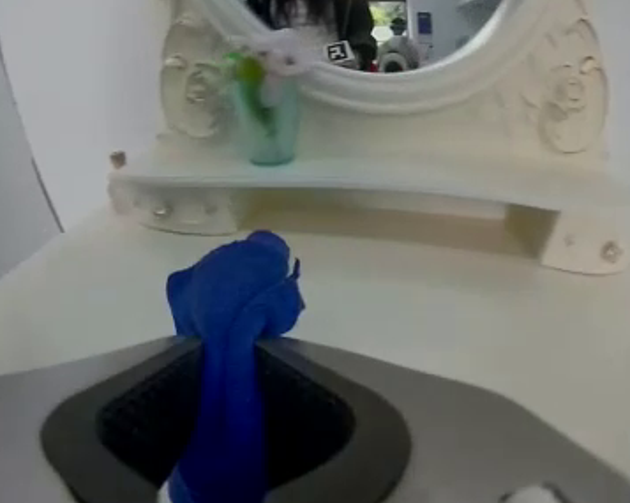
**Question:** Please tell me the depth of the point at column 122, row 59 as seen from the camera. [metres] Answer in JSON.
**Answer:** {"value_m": 0.323}

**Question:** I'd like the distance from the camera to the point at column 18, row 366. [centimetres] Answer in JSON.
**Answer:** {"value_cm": 14.8}

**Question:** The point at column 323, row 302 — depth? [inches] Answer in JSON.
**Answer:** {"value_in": 10.4}

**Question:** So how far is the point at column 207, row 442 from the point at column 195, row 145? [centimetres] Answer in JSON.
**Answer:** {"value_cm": 39.6}

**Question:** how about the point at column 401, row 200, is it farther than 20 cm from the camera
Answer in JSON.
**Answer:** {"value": true}

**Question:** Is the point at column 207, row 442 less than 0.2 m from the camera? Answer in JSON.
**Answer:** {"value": true}

